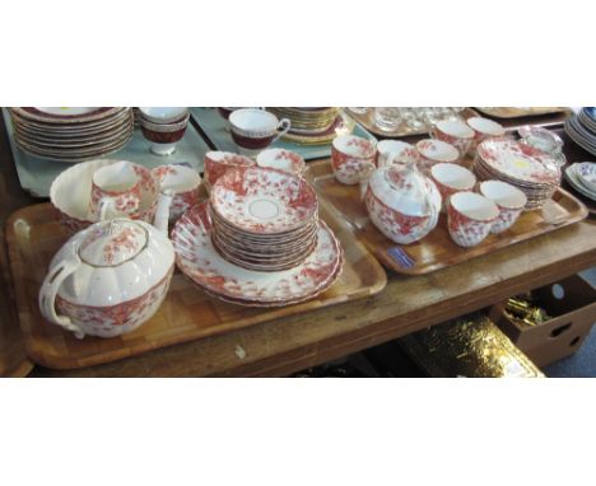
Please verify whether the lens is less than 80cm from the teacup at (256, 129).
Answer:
no
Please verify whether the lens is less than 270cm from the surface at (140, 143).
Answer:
yes
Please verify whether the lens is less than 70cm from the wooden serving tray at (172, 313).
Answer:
no
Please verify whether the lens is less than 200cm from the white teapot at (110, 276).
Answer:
yes
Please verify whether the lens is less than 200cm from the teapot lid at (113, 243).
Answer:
yes
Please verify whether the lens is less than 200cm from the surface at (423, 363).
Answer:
yes
